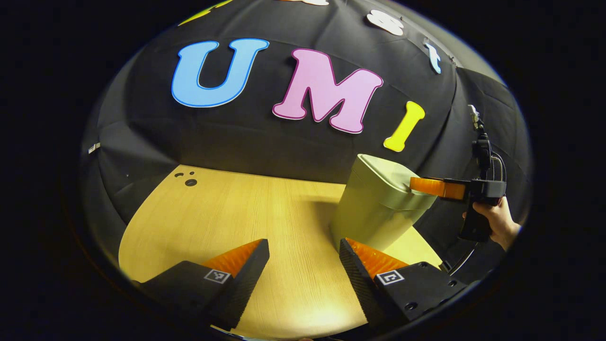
In terms of distance to the camera, between pixel [334, 62] and pixel [354, 241] the larger belongs to pixel [334, 62].
In terms of distance to the camera, between pixel [295, 99] and pixel [315, 218] the larger belongs to pixel [315, 218].
In terms of distance to the camera, between pixel [209, 166] and pixel [218, 115] the larger belongs to pixel [209, 166].
Pixel [218, 115] lies at a distance from pixel [399, 83] of about 72.8 cm.
Pixel [399, 83] sits 42.8 cm from the camera.
As the crow flies, pixel [334, 62] to pixel [354, 241] is 56.7 cm.
